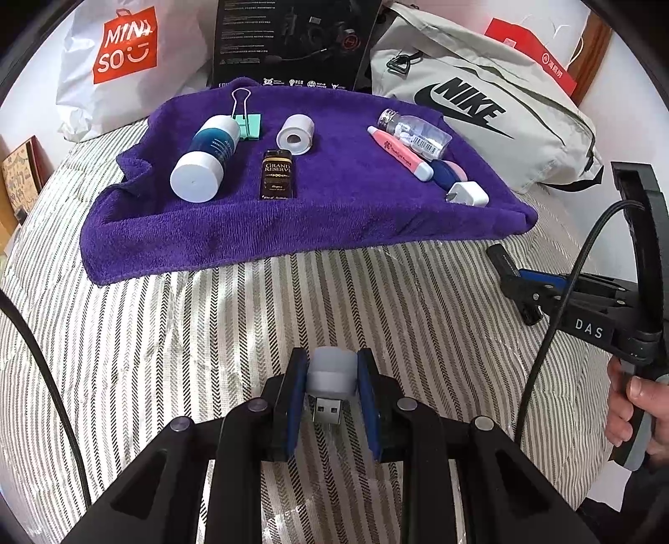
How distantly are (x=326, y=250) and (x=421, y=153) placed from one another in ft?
0.563

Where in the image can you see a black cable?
(556, 318)

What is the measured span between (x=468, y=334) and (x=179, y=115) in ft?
1.066

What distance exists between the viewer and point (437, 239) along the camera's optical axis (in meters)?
0.184

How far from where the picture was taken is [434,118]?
25.8 centimetres

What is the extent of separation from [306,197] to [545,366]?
23.8cm

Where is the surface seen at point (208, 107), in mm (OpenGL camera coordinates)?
(-127, 189, -193)

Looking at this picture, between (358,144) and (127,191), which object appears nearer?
(127,191)

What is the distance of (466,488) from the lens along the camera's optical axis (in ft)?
0.166

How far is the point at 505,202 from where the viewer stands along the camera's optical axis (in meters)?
0.199

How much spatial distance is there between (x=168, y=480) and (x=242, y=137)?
246 mm

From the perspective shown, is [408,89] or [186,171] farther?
[408,89]

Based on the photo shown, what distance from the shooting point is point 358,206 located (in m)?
0.135

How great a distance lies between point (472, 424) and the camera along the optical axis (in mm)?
65

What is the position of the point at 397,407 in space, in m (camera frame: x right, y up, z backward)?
(0.022, -0.039, -0.077)

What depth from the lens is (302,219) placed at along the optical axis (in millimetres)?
132

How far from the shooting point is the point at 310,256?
6.19 inches

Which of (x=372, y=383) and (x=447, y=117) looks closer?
(x=372, y=383)
